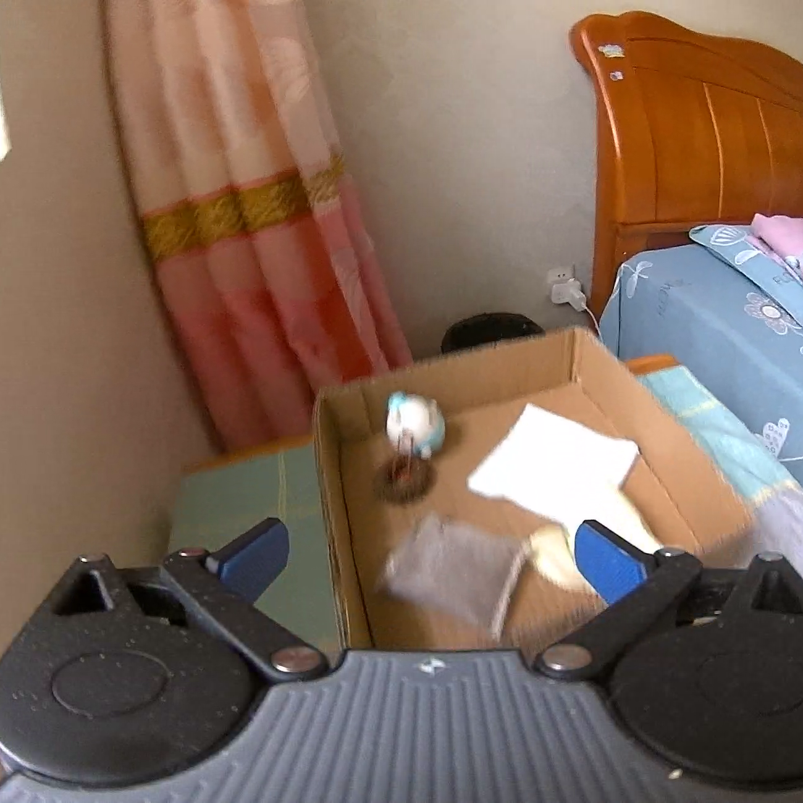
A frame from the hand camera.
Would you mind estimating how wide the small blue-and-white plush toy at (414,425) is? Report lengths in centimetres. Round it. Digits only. 5
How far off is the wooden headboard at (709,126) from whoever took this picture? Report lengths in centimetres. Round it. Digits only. 85
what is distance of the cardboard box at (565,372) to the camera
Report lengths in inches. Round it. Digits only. 17
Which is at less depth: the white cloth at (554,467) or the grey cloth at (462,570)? grey cloth
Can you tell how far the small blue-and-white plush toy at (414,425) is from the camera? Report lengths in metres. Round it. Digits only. 0.36
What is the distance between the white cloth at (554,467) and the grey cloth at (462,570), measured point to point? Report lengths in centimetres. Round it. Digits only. 12
